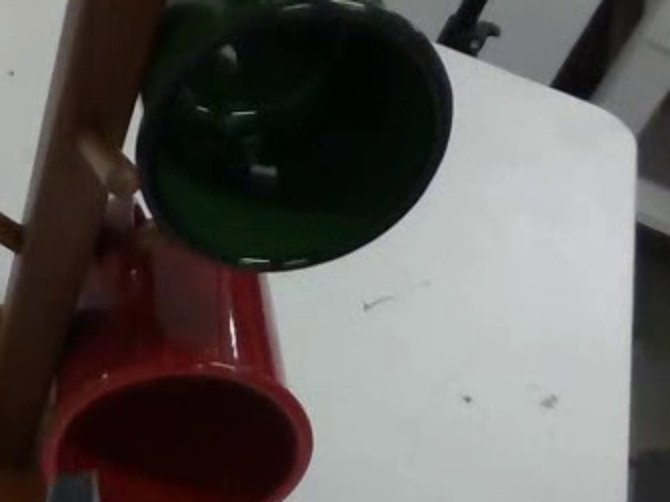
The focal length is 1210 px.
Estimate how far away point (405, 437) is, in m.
0.59
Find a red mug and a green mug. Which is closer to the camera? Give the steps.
Red mug: pixel (183, 417), depth ≈ 50.7 cm
Green mug: pixel (299, 101), depth ≈ 40.6 cm
Depths: 40.6 < 50.7
Closer: green mug
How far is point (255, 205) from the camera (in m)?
0.39
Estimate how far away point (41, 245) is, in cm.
39.8
